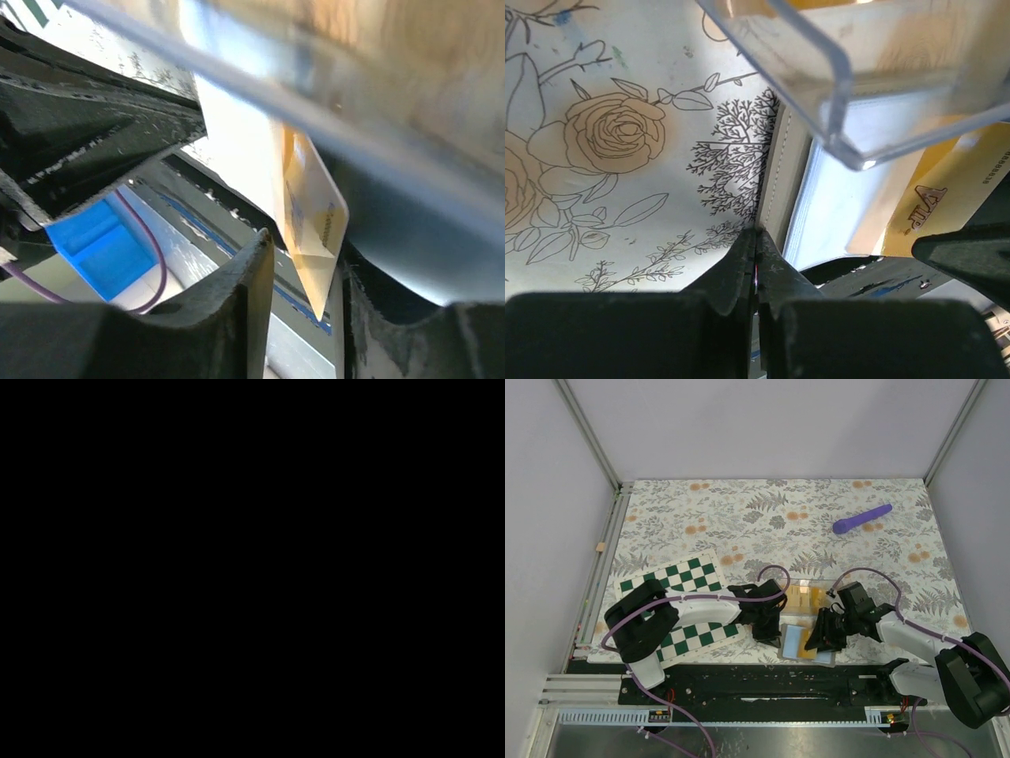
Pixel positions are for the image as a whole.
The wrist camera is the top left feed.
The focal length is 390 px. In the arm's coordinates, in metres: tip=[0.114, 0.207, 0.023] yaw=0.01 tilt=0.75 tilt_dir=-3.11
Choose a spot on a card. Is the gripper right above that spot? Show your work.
Card: pixel (313, 220)
Going straight down, the gripper lands at: (299, 234)
Error right in the image ≈ 0.008 m
Error up in the image ≈ 0.019 m
Image right, in the arm's axes = (cos(yaw), sin(yaw)) = (cos(0.01), sin(0.01)) = (1.000, 0.010)
Image up, in the arm's axes = (-sin(yaw), cos(yaw)) = (-0.010, 1.000)
Move = error right × image right + error up × image up = 0.008 × (1.000, 0.010) + 0.019 × (-0.010, 1.000) = (0.008, 0.019) m
Goal = tip + move = (0.114, 0.207) + (0.008, 0.019) = (0.122, 0.226) m
Length of the move = √(0.008² + 0.019²) = 0.021 m
Lined up (within 0.02 m)? 0.021 ≥ 0.02, so no
